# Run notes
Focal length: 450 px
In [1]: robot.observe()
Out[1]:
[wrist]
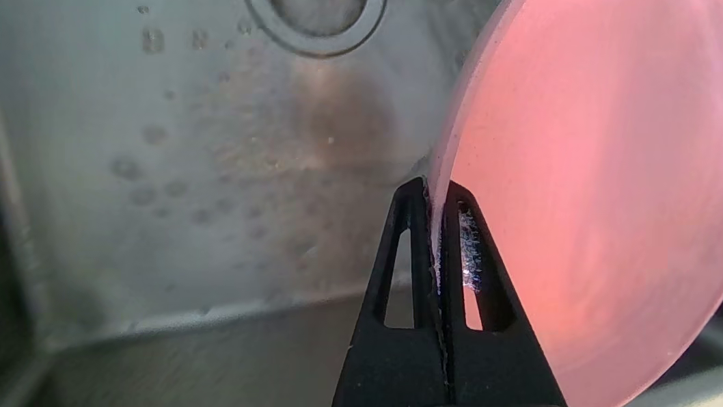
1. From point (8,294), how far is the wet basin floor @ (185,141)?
15.2 centimetres.
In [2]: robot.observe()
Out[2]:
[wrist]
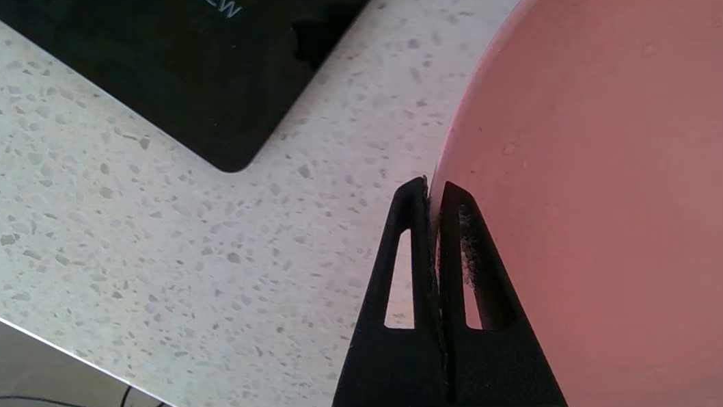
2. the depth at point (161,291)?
17.3 centimetres.
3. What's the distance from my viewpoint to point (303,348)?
18.4 centimetres.
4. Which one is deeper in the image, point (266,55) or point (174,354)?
Point (174,354).
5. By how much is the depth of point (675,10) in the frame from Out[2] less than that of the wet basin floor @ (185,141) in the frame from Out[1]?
19.5 centimetres.
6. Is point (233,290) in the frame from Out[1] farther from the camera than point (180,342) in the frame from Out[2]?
Yes.
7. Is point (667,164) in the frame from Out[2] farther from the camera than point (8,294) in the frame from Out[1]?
No.
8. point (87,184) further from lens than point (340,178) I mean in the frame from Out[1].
No.
